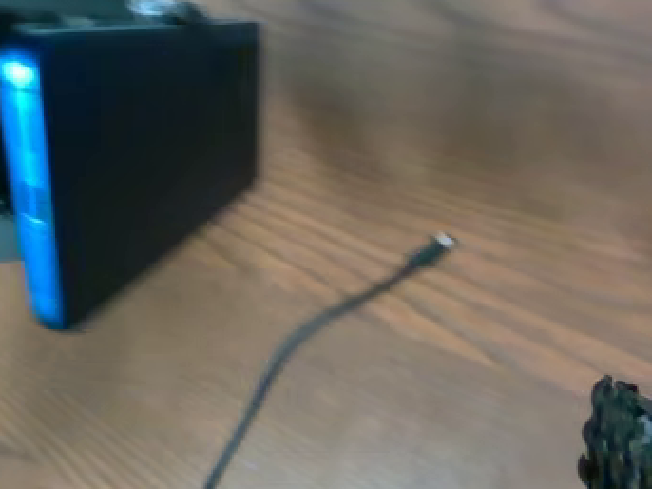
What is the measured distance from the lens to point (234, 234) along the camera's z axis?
0.440 metres

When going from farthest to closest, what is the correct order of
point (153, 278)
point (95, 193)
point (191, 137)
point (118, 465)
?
point (153, 278) → point (118, 465) → point (191, 137) → point (95, 193)

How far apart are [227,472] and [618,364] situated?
0.743ft

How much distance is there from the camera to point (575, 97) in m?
0.385

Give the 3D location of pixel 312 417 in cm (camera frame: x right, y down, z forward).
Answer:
(-0.9, 10.3, 36.8)

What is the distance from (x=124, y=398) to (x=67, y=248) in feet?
1.010

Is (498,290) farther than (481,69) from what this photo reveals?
No

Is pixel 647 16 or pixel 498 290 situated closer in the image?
pixel 498 290

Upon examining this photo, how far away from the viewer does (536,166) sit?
0.377 m

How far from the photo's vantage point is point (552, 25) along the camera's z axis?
1.343 feet

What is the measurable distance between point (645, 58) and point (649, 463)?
1.173 ft

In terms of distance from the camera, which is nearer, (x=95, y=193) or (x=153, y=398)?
(x=95, y=193)

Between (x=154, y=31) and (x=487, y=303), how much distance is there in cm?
25.0

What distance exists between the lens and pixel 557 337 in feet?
1.104

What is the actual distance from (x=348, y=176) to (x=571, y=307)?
0.162 m

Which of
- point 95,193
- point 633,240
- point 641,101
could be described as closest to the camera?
point 95,193

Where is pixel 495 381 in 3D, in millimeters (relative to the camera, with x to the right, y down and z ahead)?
(89, 73, 339)

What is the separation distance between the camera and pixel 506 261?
0.362 m

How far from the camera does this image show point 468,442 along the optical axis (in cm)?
33.3

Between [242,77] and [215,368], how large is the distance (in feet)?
0.742

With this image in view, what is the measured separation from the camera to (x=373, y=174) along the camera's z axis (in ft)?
1.365

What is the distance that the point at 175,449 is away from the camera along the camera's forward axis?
39.2 cm

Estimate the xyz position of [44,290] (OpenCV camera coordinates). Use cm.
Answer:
(-6.9, 1.1, 14.4)
